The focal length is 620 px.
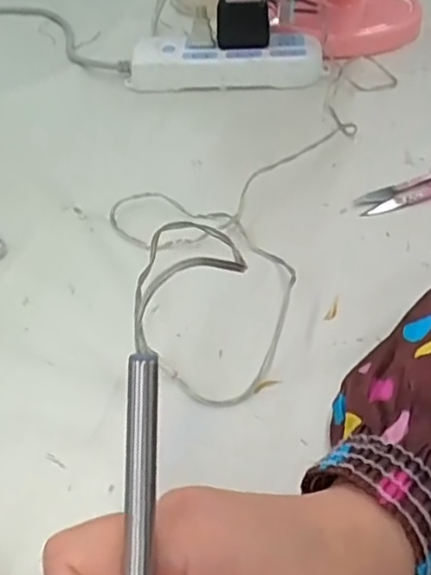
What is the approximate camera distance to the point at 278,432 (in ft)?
1.018

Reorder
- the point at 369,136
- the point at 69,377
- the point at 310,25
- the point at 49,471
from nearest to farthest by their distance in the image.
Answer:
the point at 49,471
the point at 69,377
the point at 369,136
the point at 310,25

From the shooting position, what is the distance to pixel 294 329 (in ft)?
1.172

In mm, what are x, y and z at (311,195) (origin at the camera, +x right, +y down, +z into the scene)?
(70, -67, 452)

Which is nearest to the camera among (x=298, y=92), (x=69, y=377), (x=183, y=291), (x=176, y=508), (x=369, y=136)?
(x=176, y=508)

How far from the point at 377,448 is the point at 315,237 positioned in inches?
8.09

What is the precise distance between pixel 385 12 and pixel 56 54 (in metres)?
0.378

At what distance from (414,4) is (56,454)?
60.0cm

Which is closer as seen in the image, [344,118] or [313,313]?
[313,313]

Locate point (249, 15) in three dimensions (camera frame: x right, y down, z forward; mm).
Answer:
(33, -263, 594)

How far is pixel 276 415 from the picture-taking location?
317 mm

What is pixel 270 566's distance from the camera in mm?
185

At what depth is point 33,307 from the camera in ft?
1.269

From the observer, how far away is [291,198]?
44.5 cm

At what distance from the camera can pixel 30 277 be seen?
41.1cm

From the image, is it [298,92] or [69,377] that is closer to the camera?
[69,377]

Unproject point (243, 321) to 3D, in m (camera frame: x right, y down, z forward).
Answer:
(0.017, 0.020, 0.365)

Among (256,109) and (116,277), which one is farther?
(256,109)

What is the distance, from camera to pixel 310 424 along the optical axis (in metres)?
0.311

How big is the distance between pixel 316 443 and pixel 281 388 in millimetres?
36

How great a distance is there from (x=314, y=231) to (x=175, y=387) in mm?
163

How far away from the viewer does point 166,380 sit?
332mm

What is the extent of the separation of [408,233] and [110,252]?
0.658 feet
